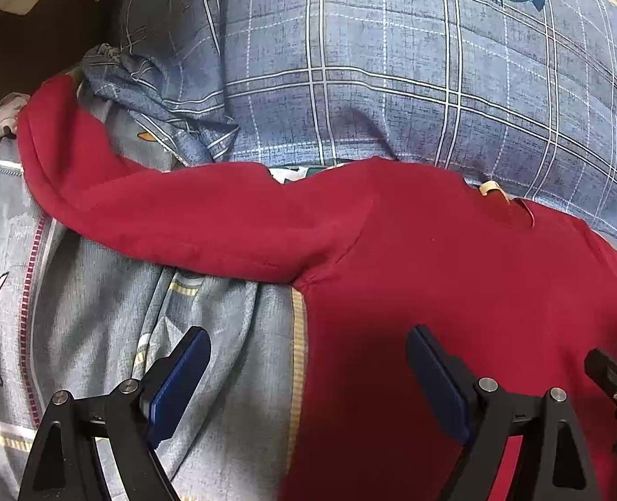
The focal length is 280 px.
Estimate depth: point 348,155. (in centimetres) Round it. Answer: 31
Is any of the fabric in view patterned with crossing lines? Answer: Yes, the blue fabric at the top has a pattern of crossing pale lines.
Depth reading at point 374,296? (in centimetres) Round it. Answer: 17
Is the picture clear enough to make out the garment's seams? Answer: Yes, it is clear enough to make out the seam where the sleeve joins the body, although the fabric looks a little soft in detail.
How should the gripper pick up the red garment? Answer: It should pinch a fold of the fabric, such as on the sleeve, and lift slowly so the cloth underneath isn't dragged along.
So how far away from us is the sweater located at 461,278 in this picture? (in centimetres) Round it. Answer: 18
How far is the grey bedsheet located at 94,305 from where the picture was taken? (in centimetres) Round it. Answer: 16
